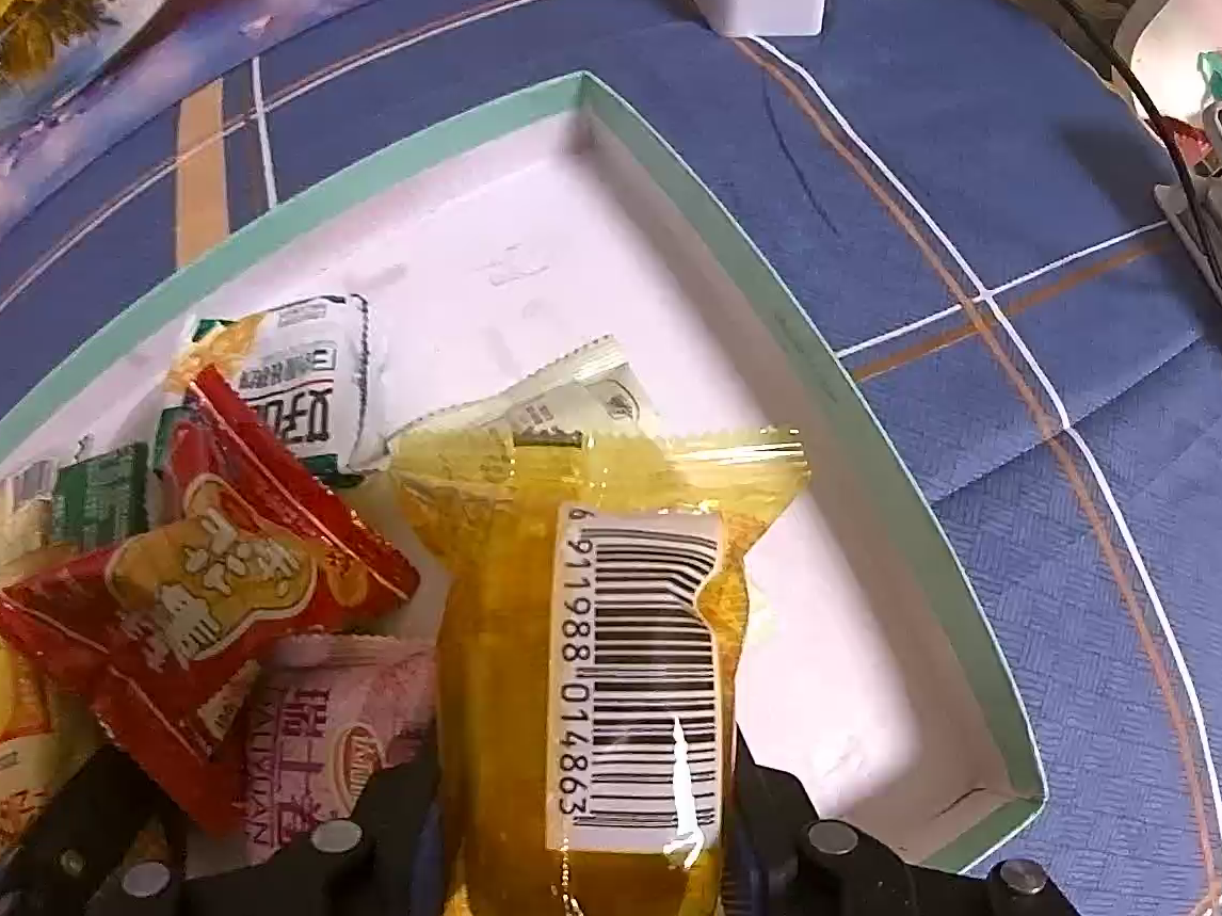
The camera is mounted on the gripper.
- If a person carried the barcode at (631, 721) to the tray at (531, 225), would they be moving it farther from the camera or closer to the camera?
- Farther.
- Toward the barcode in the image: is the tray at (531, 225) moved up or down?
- Down.
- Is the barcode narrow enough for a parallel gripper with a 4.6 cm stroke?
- Yes.
